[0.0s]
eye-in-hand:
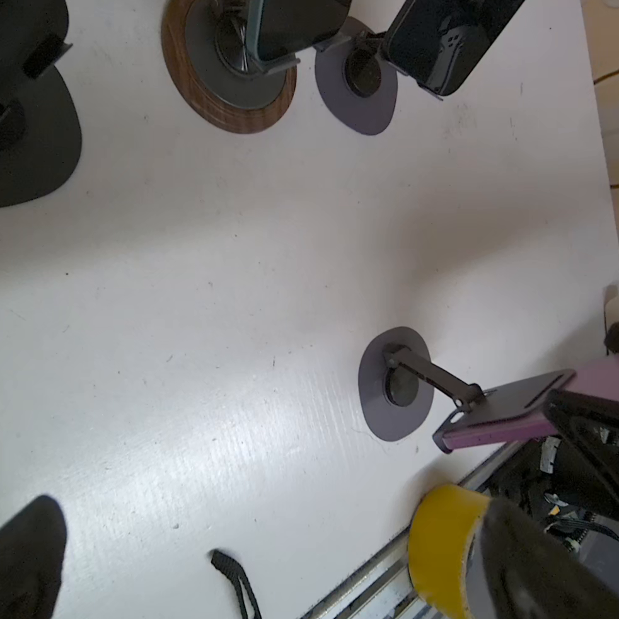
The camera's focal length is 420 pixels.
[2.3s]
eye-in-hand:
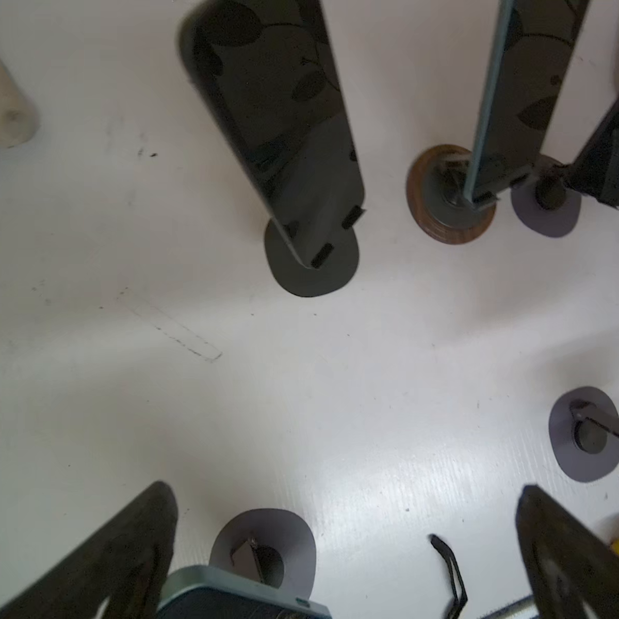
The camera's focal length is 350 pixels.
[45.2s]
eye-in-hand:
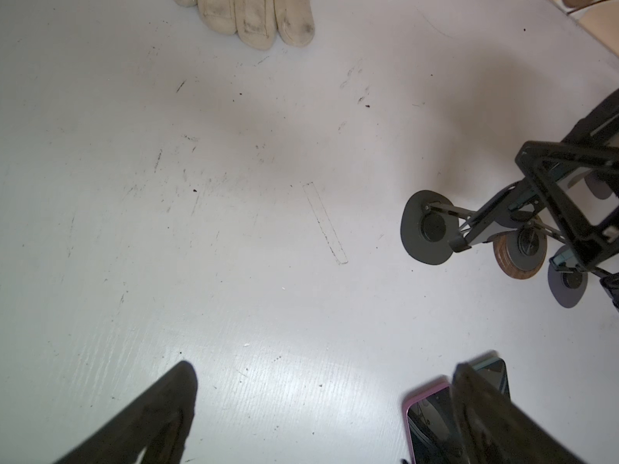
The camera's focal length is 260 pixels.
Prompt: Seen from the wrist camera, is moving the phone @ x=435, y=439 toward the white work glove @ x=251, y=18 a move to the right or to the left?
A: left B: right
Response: A: left

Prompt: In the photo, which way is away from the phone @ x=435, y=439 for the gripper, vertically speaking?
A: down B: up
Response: B: up

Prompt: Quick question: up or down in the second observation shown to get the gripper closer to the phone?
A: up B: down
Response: A: up

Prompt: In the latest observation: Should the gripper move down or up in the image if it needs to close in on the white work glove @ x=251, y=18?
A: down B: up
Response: B: up

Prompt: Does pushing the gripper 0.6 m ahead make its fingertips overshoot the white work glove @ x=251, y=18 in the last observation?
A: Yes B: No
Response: A: Yes

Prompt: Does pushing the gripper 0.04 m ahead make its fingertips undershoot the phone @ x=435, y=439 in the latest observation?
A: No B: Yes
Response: B: Yes

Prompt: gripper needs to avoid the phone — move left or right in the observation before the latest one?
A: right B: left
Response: A: right

